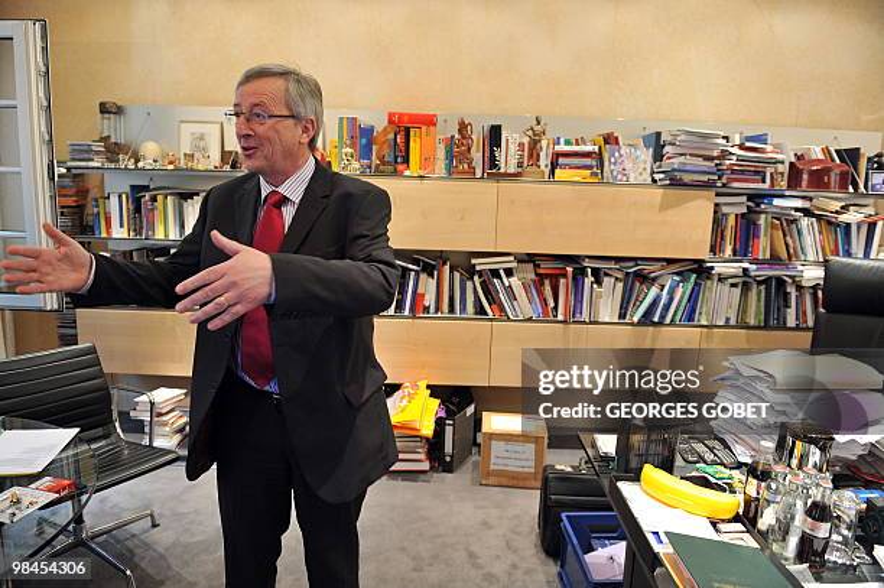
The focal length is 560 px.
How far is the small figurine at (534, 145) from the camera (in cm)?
312.1
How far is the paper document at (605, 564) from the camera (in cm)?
180.9
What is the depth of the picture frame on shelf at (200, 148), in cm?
325.4
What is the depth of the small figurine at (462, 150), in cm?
308.6
